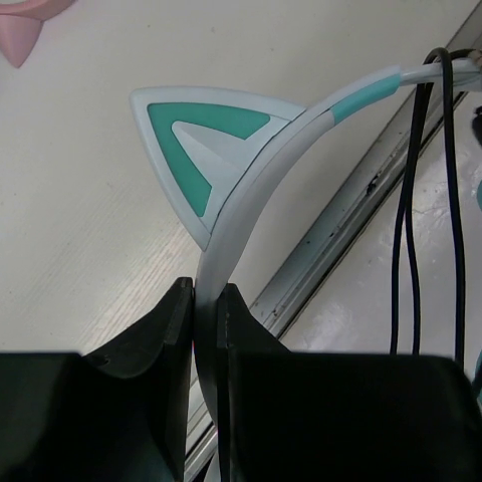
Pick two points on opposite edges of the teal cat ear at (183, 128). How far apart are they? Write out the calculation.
Actual size ≈ 4.1 cm
Edges: (133, 92), (244, 172)
Apparent size = √((244 − 133)² + (172 − 92)²) = 137 px
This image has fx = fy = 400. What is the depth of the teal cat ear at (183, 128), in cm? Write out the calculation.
Distance from the camera = focal length × actual size ÷ apparent size = 400 × 4.1 ÷ 137 = 12.0 cm
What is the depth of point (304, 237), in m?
0.393
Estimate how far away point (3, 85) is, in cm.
39.3
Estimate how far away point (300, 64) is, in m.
0.390
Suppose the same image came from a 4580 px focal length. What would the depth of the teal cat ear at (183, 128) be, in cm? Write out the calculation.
Distance from the camera = focal length × actual size ÷ apparent size = 4580 × 4.1 ÷ 137 = 137.1 cm
